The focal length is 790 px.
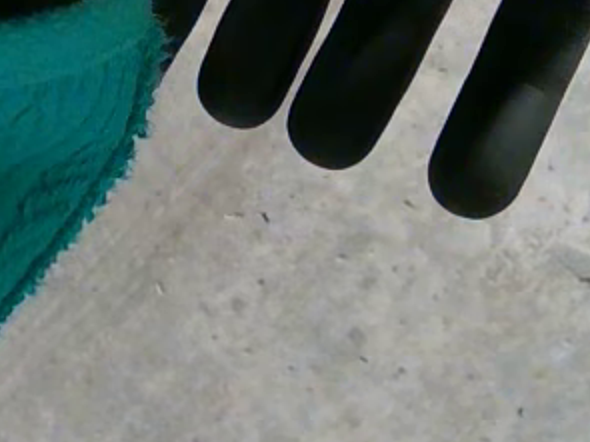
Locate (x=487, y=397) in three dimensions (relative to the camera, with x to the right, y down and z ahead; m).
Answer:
(0.156, 0.144, 0.667)

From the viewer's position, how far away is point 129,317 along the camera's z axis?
2.285ft

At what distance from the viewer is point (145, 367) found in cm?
69.1

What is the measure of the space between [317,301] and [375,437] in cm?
12.2

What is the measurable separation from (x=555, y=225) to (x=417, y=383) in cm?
17.5

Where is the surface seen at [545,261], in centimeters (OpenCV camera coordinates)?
(20.6, 3.3, 67.4)

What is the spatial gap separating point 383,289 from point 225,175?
0.557ft

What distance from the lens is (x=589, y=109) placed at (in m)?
0.68

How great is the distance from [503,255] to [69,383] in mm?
393

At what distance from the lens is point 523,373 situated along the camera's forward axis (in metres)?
0.67

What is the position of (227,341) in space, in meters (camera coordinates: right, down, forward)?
(-0.060, 0.104, 0.688)

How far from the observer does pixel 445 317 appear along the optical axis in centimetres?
67.6

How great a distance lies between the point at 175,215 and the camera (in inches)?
27.62

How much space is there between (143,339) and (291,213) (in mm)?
171

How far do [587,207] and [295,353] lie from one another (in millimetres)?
273

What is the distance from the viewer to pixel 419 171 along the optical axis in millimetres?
689

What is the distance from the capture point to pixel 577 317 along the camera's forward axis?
668mm

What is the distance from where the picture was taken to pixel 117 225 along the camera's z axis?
2.312 feet
